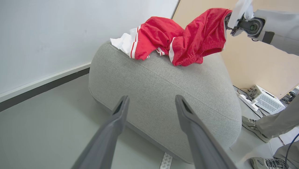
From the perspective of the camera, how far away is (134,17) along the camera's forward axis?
0.798m

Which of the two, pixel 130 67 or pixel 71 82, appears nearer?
pixel 130 67

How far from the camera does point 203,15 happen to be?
1.079 feet

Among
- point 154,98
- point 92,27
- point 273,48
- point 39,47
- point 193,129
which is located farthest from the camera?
point 273,48

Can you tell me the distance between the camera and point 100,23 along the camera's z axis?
57.7cm

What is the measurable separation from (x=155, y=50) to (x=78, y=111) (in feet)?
1.403

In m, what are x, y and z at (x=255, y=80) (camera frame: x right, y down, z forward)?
(1.327, -0.107, 1.377)

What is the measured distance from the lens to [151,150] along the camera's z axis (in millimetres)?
495

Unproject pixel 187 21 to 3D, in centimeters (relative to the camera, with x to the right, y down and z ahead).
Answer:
(45.7, -82.5, 135.4)

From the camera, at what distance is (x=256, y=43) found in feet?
3.981

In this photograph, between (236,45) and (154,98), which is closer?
(154,98)

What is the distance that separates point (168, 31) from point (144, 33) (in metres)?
0.076

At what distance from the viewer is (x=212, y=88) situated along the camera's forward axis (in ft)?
1.174

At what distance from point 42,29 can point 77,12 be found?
151mm

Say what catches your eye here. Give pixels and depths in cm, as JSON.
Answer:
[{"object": "white box", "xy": [266, 101], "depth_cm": 121.2}, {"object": "seat", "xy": [163, 89], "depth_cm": 33.5}]

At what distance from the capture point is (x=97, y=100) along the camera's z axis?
444mm

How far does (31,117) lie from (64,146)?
17.6cm

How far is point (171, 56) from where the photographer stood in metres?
0.364
